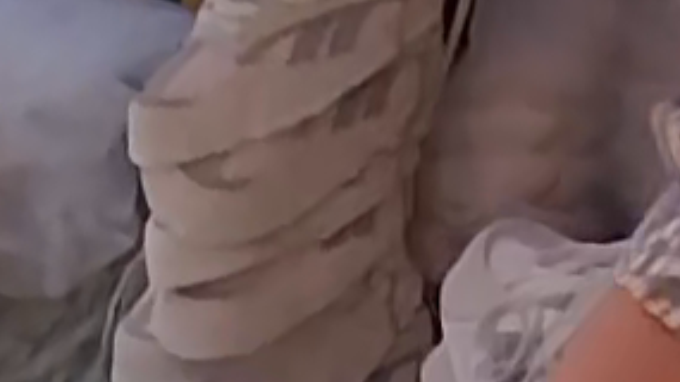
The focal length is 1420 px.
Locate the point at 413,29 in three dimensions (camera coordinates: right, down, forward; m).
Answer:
(0.046, -0.099, 0.880)

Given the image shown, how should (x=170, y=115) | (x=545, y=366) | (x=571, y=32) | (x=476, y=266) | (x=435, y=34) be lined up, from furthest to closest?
(x=571, y=32) > (x=435, y=34) > (x=170, y=115) > (x=476, y=266) > (x=545, y=366)

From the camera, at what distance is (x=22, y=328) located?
1.060 m

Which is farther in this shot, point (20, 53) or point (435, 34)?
point (20, 53)

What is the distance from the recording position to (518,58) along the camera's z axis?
100.3 centimetres

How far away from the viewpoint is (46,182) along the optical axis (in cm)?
110.8

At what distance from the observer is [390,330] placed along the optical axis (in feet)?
3.099

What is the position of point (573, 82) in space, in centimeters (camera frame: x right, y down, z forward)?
(16.9, -7.9, 104.1)

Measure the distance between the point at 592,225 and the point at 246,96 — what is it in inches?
9.47

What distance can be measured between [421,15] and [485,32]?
114 mm

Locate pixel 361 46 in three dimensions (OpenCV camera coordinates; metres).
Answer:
(0.013, -0.087, 0.853)

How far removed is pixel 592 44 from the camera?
3.357 feet

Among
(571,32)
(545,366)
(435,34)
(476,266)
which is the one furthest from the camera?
(571,32)

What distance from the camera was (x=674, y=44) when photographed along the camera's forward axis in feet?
3.356

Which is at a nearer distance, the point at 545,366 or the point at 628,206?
the point at 545,366

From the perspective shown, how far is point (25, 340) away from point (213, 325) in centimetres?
28.4

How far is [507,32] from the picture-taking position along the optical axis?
98.9cm

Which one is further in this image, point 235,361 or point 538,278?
point 235,361

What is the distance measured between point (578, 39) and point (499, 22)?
77 millimetres

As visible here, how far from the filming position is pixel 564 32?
3.326 feet

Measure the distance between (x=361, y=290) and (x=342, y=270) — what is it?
0.030 meters

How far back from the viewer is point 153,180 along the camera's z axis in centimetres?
84.3

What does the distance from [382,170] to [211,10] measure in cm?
15.2
